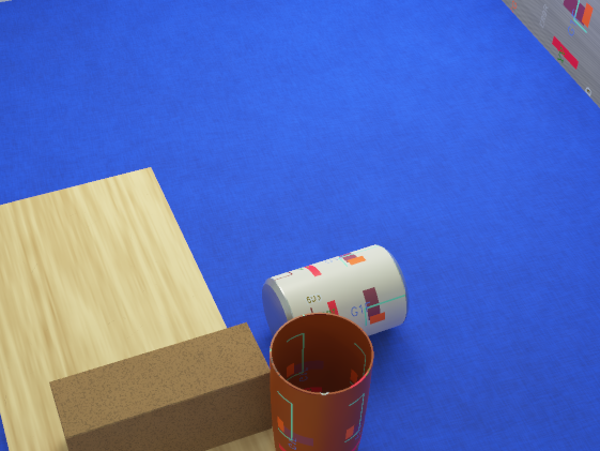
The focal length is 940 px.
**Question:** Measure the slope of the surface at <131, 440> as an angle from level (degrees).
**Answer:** 90 degrees.

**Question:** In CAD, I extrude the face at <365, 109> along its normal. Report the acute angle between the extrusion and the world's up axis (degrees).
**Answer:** 0 degrees.

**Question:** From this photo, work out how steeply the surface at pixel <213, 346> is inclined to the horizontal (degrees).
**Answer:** 0 degrees.

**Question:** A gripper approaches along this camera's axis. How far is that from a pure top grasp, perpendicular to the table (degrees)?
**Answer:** 46 degrees.

